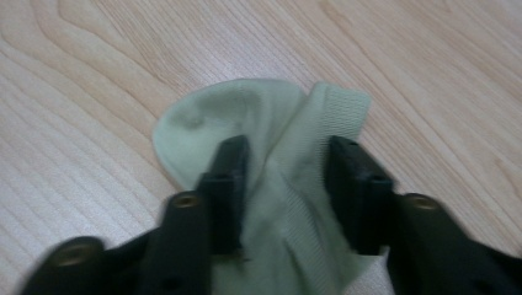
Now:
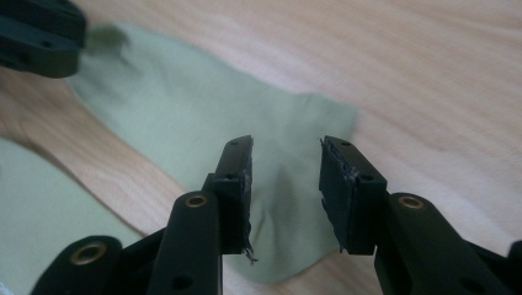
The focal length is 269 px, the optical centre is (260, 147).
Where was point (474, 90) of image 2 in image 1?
out of view
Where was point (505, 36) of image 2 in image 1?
out of view
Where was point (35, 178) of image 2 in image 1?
out of view
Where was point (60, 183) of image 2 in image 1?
out of view
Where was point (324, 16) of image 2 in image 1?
out of view
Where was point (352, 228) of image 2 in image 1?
on the gripper
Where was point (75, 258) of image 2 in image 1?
on the gripper
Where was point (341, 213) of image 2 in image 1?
on the gripper
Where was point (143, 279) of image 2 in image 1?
on the gripper
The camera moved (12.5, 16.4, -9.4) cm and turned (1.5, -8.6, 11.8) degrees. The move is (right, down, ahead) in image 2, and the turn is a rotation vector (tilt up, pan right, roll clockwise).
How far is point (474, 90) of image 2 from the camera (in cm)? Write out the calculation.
In image 1: out of view, so can't triangulate
Depth ~ 14.6 cm
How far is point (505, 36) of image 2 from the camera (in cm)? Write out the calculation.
In image 1: out of view, so can't triangulate
Depth ~ 15.5 cm
